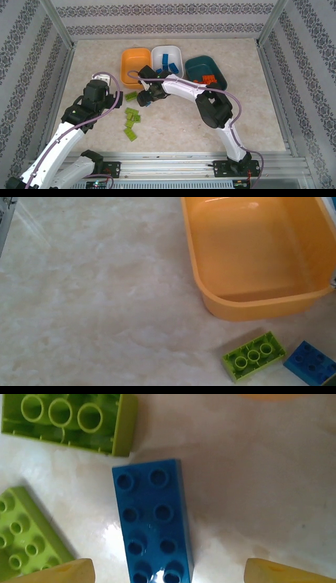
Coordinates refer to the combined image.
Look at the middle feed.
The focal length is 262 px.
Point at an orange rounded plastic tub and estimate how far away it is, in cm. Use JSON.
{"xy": [257, 241], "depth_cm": 37.4}
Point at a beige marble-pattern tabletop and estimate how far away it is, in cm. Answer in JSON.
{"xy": [97, 334], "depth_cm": 34.6}
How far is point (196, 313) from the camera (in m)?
0.340
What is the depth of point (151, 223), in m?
0.418
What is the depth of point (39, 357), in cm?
34.3
